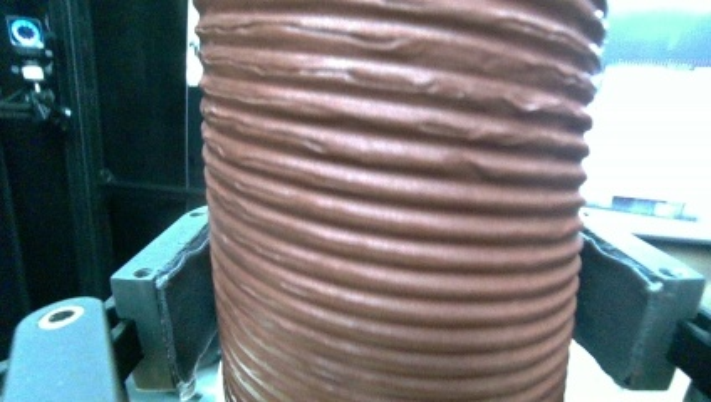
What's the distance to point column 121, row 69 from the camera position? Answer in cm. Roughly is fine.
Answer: approximately 117 cm
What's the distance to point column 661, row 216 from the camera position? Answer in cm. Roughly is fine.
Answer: approximately 152 cm
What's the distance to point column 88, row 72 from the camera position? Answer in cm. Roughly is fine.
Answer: approximately 114 cm
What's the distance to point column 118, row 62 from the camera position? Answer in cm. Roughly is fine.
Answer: approximately 116 cm
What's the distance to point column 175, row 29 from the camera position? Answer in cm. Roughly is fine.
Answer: approximately 114 cm
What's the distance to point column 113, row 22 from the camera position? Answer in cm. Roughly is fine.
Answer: approximately 114 cm
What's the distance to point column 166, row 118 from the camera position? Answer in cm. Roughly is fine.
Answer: approximately 119 cm
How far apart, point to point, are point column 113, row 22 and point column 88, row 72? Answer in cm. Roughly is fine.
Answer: approximately 18 cm
